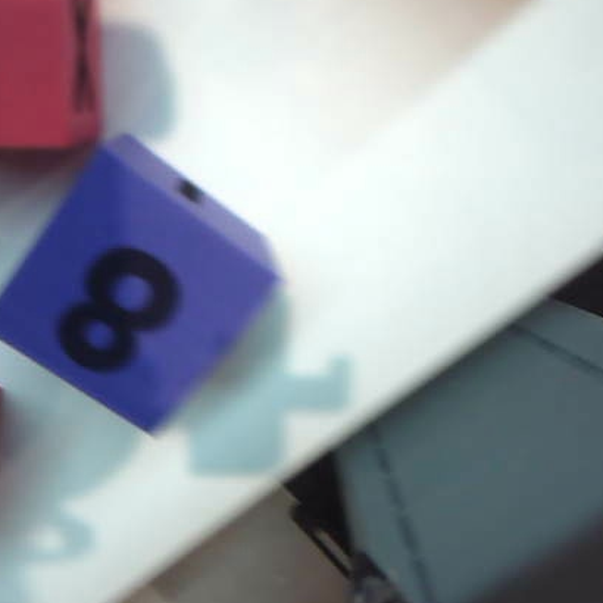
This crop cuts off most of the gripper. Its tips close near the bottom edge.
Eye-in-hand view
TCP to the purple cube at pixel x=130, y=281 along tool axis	7 centimeters.
